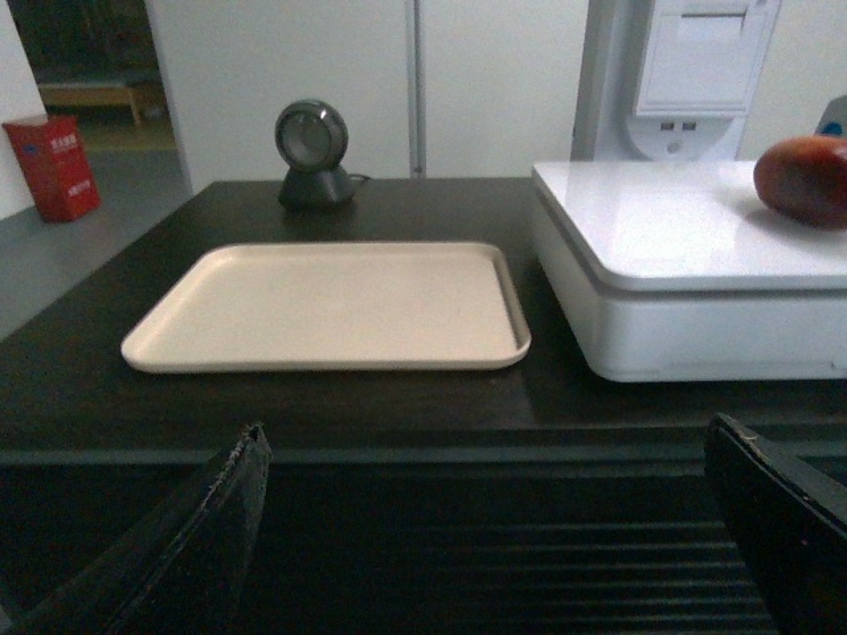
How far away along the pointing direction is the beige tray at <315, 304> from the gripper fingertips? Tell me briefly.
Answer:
About 34.0 centimeters along the axis.
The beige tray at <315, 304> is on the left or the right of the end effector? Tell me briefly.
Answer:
The answer is left.
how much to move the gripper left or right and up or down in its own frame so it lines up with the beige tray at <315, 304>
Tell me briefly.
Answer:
You'd move 11.4 centimeters left and 15.1 centimeters down.
